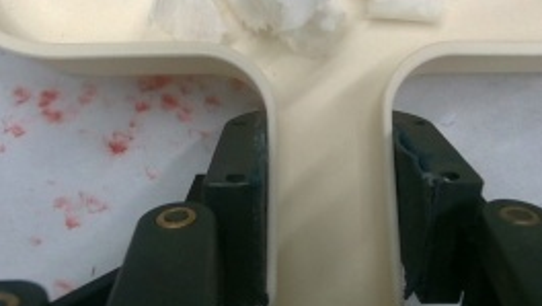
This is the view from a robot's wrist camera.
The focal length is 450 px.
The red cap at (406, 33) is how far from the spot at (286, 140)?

not in view

